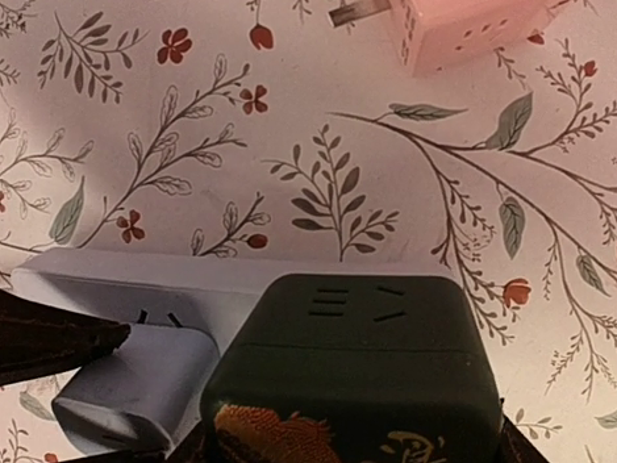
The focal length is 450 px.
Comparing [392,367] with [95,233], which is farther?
[95,233]

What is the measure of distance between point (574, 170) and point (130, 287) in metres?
0.170

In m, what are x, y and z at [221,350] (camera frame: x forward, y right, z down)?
(0.143, -0.029, 0.039)

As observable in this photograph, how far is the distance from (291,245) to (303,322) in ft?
0.268

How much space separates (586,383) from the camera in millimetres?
160

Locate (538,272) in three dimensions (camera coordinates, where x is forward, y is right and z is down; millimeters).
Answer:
(160, 90, 17)

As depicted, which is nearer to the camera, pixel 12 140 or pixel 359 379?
pixel 359 379

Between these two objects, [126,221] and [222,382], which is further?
[126,221]

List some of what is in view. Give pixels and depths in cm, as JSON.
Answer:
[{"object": "dark green cube plug", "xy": [351, 397], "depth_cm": 7.1}, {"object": "pale blue socket strip", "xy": [123, 284], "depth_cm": 14.3}]

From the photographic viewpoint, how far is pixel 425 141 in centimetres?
16.3

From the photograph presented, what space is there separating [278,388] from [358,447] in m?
0.017

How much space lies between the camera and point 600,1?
0.145 m

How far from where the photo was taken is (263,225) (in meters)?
0.175

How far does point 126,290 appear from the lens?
0.143 metres

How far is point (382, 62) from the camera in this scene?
163 millimetres

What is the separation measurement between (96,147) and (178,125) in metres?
0.043

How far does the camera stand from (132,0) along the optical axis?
177 mm

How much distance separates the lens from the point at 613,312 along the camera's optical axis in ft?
0.511
